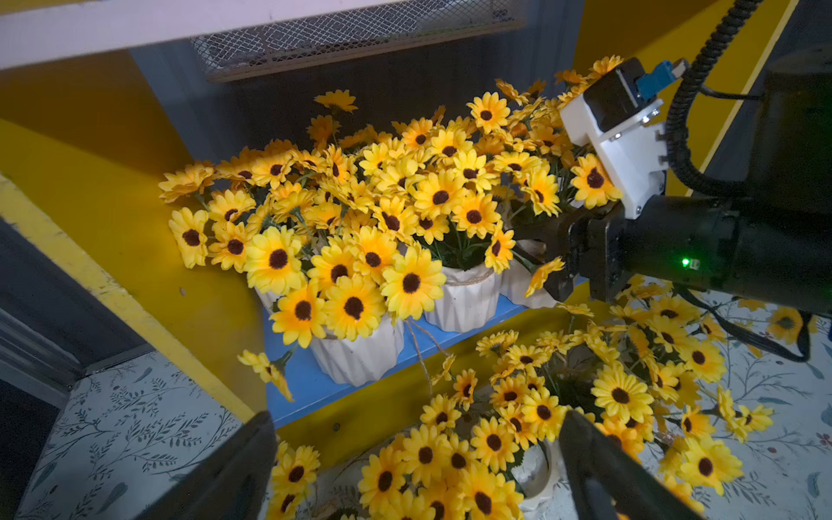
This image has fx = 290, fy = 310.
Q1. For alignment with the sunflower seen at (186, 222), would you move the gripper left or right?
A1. left

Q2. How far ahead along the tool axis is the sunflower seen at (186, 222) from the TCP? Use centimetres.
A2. 13 cm

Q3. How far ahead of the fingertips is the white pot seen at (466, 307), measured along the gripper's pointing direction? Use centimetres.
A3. 16 cm

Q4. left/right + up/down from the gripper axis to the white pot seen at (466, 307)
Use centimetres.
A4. 5 cm to the right, 7 cm down

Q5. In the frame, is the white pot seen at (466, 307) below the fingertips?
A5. no

